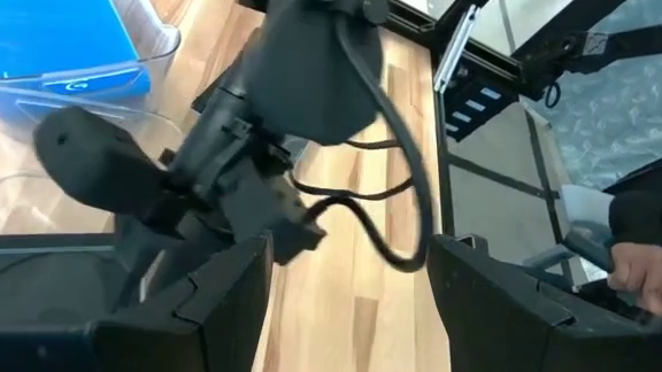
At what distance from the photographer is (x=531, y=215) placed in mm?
2045

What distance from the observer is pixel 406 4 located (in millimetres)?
720

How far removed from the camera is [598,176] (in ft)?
7.564

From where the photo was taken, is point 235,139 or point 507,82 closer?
point 235,139

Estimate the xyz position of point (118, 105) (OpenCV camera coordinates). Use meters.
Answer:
(-0.230, -0.088, 0.397)

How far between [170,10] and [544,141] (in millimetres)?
2577

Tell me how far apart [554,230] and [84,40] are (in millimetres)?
2308

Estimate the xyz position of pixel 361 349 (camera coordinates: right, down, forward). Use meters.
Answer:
(0.033, 0.178, 0.403)

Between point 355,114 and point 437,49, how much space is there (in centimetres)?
61.0

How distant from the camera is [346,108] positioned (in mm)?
178

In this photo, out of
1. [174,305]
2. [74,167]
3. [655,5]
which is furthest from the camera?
[655,5]

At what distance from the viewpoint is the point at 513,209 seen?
1.996 m

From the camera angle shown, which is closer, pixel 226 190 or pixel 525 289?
pixel 525 289

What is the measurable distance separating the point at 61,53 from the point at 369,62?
33.2 cm

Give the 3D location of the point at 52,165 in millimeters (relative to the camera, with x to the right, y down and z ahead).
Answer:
(-125, -9, 163)

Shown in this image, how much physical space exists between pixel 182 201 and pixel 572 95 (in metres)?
3.022

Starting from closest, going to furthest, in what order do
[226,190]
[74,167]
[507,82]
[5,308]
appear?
1. [74,167]
2. [226,190]
3. [5,308]
4. [507,82]

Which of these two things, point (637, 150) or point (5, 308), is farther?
point (637, 150)

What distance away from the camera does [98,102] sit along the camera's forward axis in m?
0.377

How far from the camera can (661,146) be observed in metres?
2.033

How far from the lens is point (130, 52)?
15.05 inches

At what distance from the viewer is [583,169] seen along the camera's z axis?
94.42 inches

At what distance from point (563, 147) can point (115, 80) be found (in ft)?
9.351
